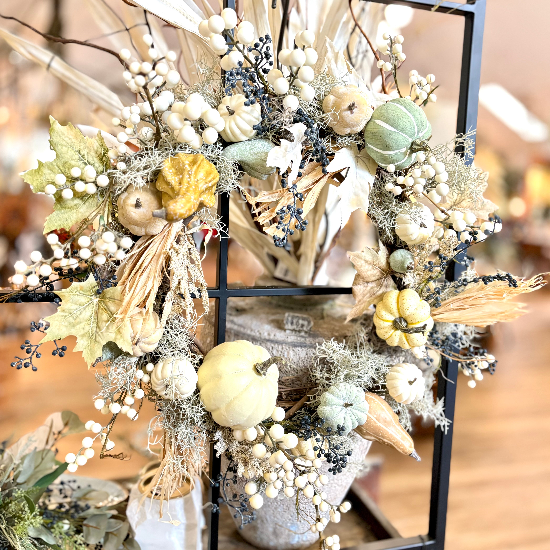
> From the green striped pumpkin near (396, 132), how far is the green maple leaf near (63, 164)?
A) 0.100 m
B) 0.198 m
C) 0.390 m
C
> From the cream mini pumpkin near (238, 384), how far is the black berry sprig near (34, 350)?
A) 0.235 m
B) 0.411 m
A
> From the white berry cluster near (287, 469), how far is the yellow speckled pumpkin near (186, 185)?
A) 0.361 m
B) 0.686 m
A
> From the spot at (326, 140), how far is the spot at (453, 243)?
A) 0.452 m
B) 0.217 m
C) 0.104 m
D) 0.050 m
B
